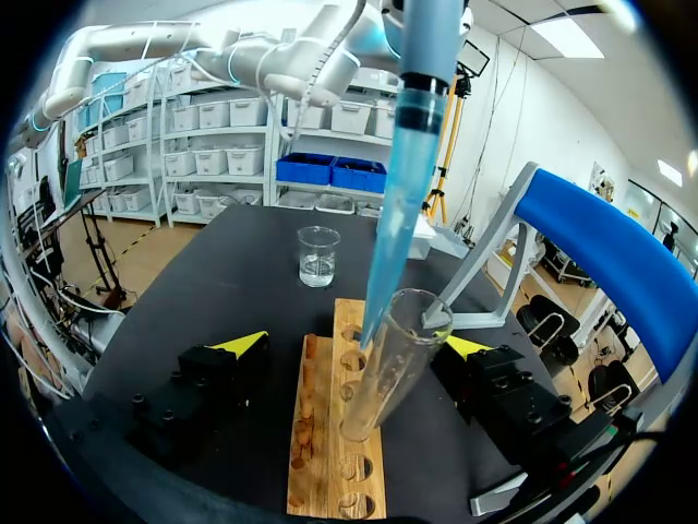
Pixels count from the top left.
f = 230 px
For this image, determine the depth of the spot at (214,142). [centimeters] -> About 183.5 cm from the camera.
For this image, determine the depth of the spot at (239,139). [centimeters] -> About 184.8 cm from the camera.
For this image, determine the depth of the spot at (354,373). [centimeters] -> About 16.5 cm from the camera.
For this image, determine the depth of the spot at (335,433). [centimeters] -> About 12.1 cm from the camera.
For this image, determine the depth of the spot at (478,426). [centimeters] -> About 18.7 cm from the camera.
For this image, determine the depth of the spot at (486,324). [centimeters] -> About 33.3 cm from the camera.
